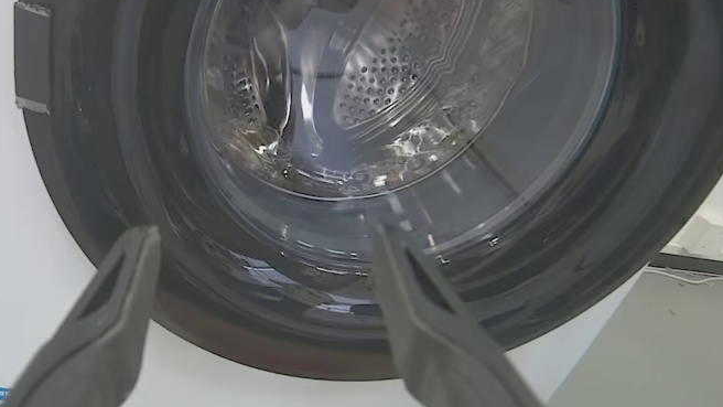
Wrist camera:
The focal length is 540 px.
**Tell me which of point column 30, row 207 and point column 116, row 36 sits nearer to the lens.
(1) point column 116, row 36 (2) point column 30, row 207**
(1) point column 116, row 36

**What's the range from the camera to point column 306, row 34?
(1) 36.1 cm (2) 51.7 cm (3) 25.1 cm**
(1) 36.1 cm

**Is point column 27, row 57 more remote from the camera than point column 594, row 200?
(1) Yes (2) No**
(2) No

